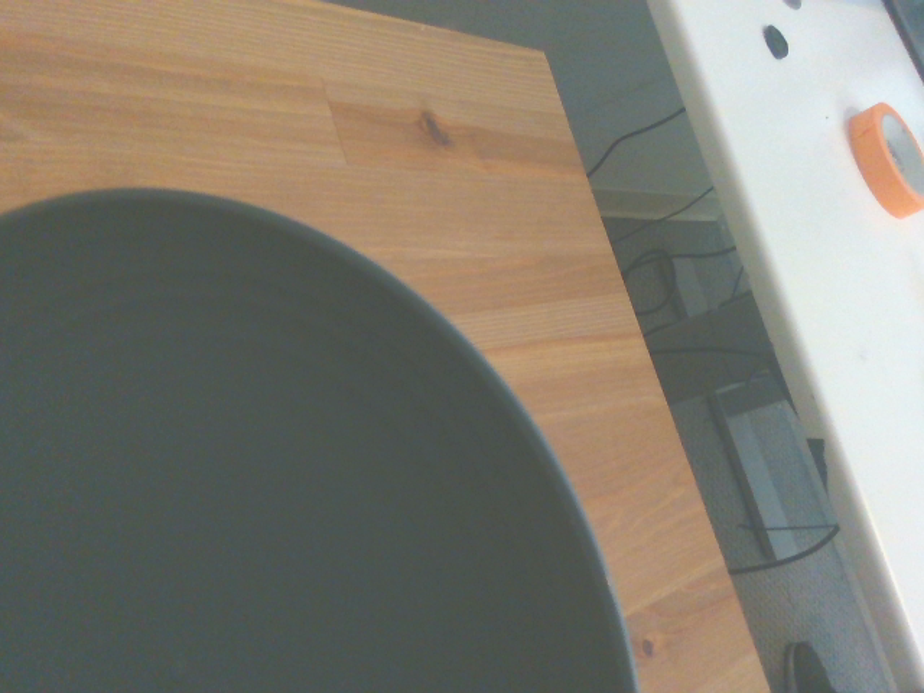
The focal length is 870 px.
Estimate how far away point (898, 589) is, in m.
0.557
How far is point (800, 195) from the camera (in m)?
0.679
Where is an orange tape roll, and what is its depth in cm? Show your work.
Pixel: (887, 152)
Edges: (866, 111), (916, 211)
Size in pixels = √((916 - 866)² + (211 - 111)²) = 112 px
True size ≈ 9.9 cm
Depth = focal length × true size / size in pixels = 870 × 9.9 / 112 = 76.9 cm
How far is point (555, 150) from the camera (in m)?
0.512
